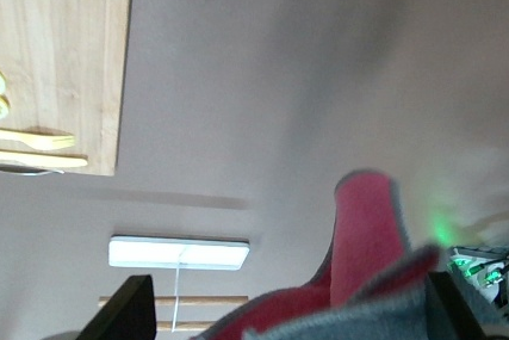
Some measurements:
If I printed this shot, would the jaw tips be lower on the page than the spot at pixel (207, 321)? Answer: no
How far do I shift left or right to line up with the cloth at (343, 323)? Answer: 0.7 in right
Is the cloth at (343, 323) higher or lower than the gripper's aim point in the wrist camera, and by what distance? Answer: 0.8 in down
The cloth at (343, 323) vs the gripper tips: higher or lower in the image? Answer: lower
